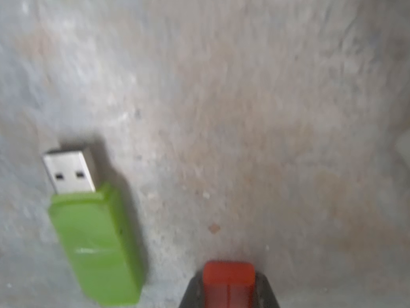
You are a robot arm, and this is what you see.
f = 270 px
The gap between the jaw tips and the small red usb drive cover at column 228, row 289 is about 1.2cm.
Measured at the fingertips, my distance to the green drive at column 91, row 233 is 5.0cm.
